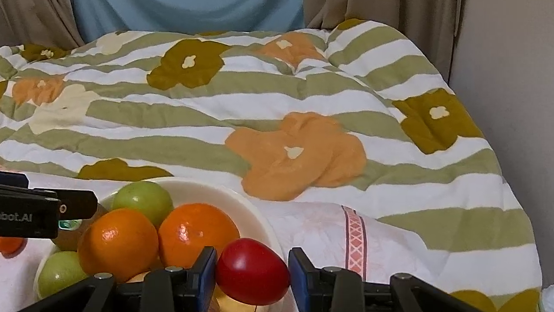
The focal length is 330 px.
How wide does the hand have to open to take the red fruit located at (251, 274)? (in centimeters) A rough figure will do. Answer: Probably around 3 cm.
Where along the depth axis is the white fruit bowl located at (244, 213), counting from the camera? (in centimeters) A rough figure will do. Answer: 26 cm, roughly.
